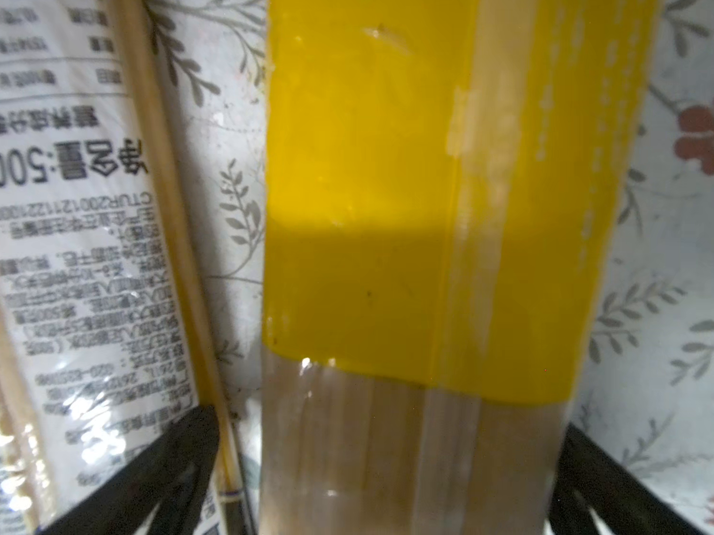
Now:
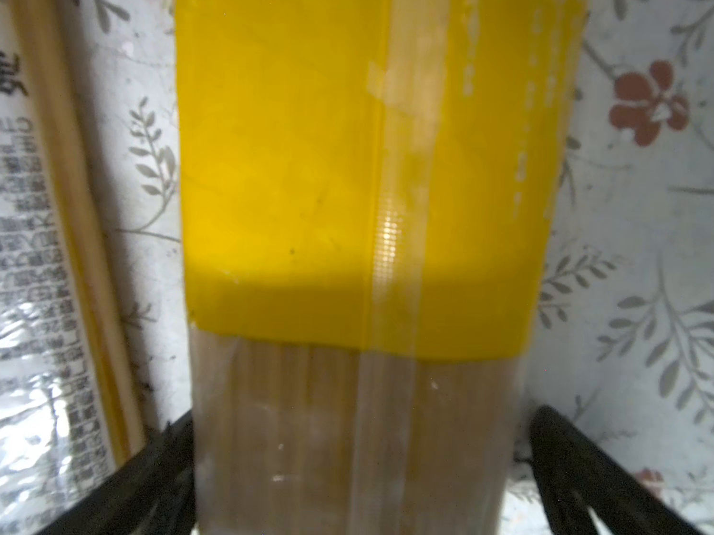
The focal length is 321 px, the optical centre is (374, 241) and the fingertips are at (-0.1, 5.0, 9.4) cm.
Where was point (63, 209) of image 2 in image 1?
[174, 266]
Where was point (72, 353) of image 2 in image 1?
[182, 390]
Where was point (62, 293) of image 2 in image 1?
[175, 338]
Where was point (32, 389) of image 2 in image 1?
[152, 425]
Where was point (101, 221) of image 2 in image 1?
[198, 270]
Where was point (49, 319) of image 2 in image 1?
[165, 362]
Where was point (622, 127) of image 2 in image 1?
[687, 158]
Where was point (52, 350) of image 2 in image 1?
[167, 389]
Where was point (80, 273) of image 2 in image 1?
[187, 320]
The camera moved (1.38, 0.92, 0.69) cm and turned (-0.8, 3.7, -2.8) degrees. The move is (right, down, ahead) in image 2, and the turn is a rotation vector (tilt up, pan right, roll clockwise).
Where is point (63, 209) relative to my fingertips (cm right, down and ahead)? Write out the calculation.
Same point in image 1: (174, 266)
Lens distortion: small
Without the rotation = (174, 266) rotated by (0.8, -3.7, 2.8) degrees = (143, 252)
Disparity in x = 143 − 63 = 80 px
Pixels from centre = 143 − 374 = -231 px
Depth = (focal length × move right − pixels from centre × move ahead) / disparity = (321 × 1.38 − (-231) × 0.69) / 80 = (442.98 − (-159.39)) / 80 = 602.37 / 80 = 7.5 cm
Right of the camera = (x − centre x) × depth / focal length = (63 − 374) × 7.5 / 321 = -7.3 cm
Down from the camera = (y − centre y) × depth / focal length = (209 − 241) × 7.5 / 321 = -0.7 cm
Offset = (right, down, depth) − fingertips = (-7.3, -0.7, 7.5) − (-0.1, 5.0, 9.4) = (-7.2, -5.7, -1.9) cm
Is that point where the fingertips would close? no
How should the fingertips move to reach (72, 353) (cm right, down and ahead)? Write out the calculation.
Same point in image 1: (182, 390)
Lens distortion: small
Without the rotation = (182, 390) rotated by (0.8, -3.7, 2.8) degrees = (147, 380)
Disparity in x = 147 − 72 = 75 px
Pixels from centre = 147 − 374 = -227 px
Depth = (focal length × move right − pixels from centre × move ahead) / disparity = (321 × 1.38 − (-227) × 0.69) / 75 = (442.98 − (-156.63)) / 75 = 599.61 / 75 = 8.0 cm
Right of the camera ≈ -7.5 cm
Down from the camera ≈ 2.6 cm
Offset = (right, down, depth) − fingertips = (-7.5, 2.6, 8.0) − (-0.1, 5.0, 9.4) = (-7.4, -2.4, -1.4) cm
Is that point where the fingertips would close? no
